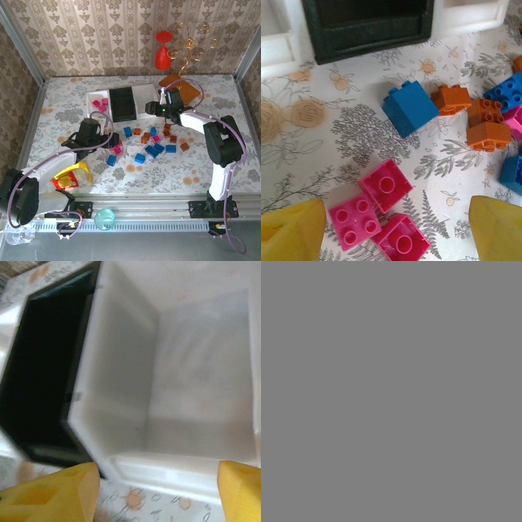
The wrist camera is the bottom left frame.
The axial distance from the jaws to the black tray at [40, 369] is 6.2 in.
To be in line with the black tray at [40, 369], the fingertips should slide 5.1 in to the left.
